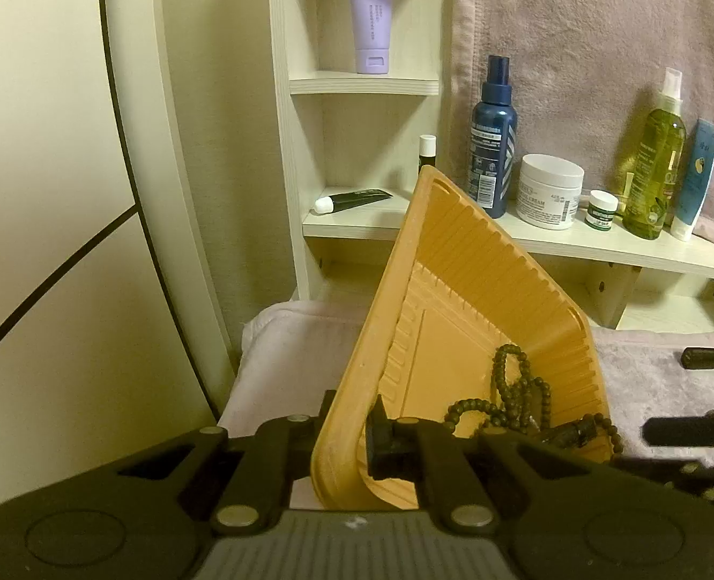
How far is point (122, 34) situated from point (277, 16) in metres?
0.204

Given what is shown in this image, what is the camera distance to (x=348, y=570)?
46 millimetres

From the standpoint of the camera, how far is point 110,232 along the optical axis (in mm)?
380

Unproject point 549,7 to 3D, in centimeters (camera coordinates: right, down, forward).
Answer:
(18.0, -26.8, 27.5)

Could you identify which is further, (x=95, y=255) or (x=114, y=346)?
(x=114, y=346)

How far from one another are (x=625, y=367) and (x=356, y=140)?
360 mm

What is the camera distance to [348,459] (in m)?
0.095

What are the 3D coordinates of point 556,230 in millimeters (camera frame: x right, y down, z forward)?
(191, -58, 348)

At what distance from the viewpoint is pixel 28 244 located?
264 mm

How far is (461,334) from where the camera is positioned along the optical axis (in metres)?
0.305

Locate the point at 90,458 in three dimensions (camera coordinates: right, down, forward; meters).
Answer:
(-0.290, 0.180, 0.337)

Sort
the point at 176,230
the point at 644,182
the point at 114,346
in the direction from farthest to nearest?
the point at 176,230 → the point at 114,346 → the point at 644,182

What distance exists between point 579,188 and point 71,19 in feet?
1.715

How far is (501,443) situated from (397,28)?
0.382 m

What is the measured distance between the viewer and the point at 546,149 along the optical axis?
14.04 inches

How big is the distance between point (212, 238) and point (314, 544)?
1.600 ft

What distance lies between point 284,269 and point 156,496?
1.511 feet

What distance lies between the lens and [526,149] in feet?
1.179

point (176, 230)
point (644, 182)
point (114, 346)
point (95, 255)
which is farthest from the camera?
point (176, 230)

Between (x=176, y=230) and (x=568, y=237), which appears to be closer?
(x=568, y=237)

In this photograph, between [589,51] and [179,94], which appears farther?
[179,94]

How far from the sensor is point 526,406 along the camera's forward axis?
28.7cm

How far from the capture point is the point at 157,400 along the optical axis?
18.98 inches
